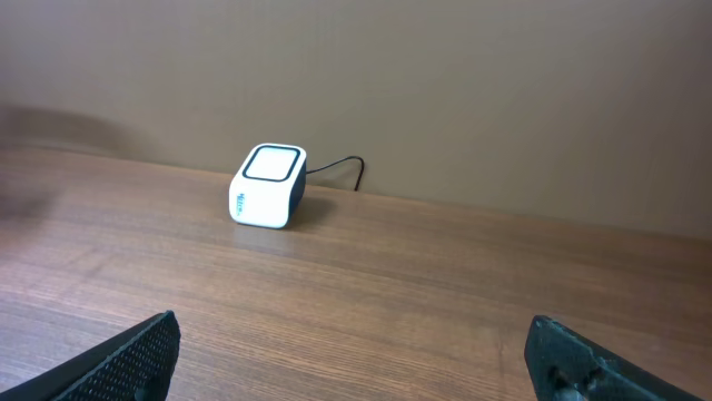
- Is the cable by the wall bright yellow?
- No, the cable by the wall is black.
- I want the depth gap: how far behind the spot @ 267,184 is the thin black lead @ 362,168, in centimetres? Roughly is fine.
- 13 cm
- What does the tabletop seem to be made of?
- Wood, or a wood-look laminate
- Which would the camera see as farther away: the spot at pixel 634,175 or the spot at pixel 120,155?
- the spot at pixel 120,155
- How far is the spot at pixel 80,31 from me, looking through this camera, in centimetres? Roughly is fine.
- 64 cm
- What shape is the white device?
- Boxy with rounded corners
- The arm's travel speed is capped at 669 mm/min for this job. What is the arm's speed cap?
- The arm's travel speed is capped at 669 mm/min.
